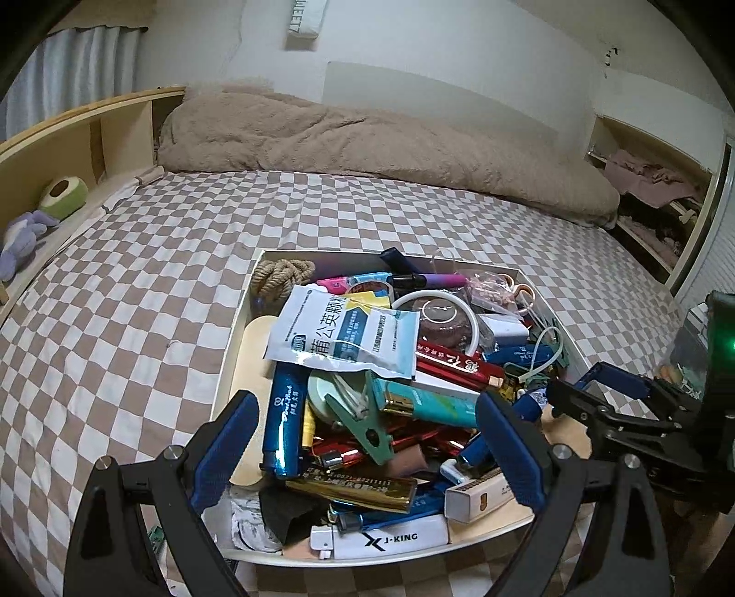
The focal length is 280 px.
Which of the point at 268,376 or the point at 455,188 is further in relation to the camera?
the point at 455,188

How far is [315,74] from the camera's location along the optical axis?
0.792m

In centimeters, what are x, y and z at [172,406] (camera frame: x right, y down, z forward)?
(-19.8, 9.4, 23.0)

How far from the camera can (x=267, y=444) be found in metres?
0.136

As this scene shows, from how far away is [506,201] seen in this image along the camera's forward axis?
0.881 metres

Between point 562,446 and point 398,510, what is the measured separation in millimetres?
83

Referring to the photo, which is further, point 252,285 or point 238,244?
point 238,244

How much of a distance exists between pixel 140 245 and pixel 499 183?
1046mm

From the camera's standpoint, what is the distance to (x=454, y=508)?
0.122m

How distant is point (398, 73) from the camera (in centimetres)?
81.5

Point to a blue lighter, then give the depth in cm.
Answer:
[282, 422], 14.7 cm

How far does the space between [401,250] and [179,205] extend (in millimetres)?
522

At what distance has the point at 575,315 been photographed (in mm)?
455

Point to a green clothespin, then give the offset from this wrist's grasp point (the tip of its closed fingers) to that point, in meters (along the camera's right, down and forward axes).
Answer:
[362,424], offset (-0.001, 0.023, 0.011)

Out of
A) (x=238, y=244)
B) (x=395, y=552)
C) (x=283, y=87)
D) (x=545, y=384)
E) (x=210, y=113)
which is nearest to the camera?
(x=395, y=552)

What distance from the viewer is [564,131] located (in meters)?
0.956

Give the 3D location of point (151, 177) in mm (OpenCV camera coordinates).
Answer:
(-633, -409, 584)

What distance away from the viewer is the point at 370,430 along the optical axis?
14.2 centimetres

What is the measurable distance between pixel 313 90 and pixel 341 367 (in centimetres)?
115.2

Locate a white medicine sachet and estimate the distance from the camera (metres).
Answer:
(345, 337), 0.176 metres
